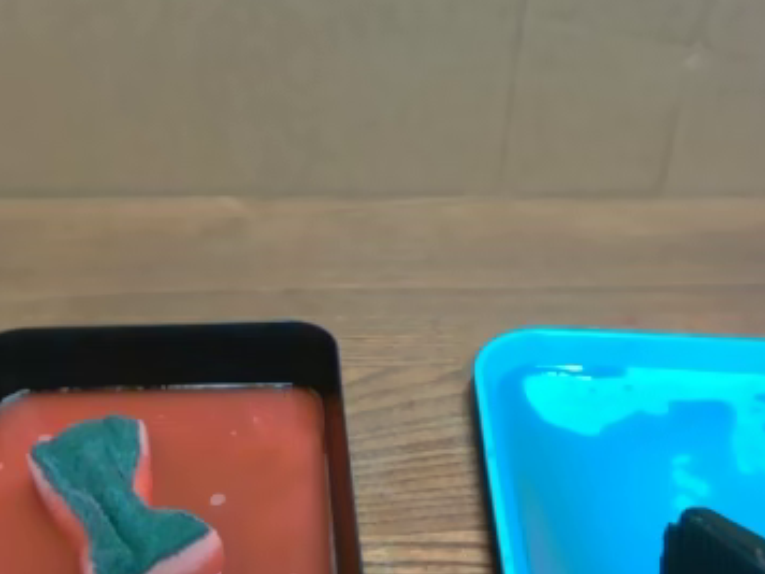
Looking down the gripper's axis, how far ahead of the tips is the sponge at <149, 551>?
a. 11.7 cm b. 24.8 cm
a. 11.7 cm

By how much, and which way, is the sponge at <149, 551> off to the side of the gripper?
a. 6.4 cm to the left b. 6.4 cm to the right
a. 6.4 cm to the left

